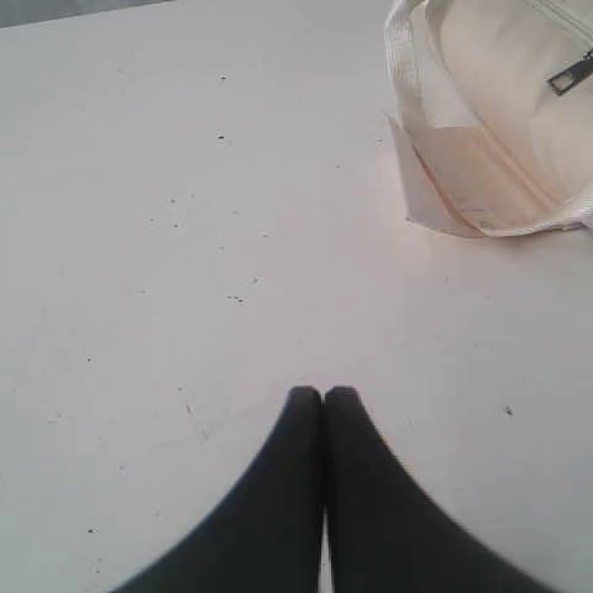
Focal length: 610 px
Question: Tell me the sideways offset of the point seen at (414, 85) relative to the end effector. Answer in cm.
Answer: right by 7.3

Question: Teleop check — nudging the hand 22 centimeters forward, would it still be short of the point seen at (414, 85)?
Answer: yep

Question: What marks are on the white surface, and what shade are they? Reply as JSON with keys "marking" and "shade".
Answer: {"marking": "scattered small specks", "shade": "dark"}

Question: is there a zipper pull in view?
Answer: Yes, at the upper right.

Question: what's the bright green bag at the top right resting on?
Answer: The bag is cream or pale beige, not green; it's on a white surface.

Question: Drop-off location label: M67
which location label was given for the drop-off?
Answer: M67

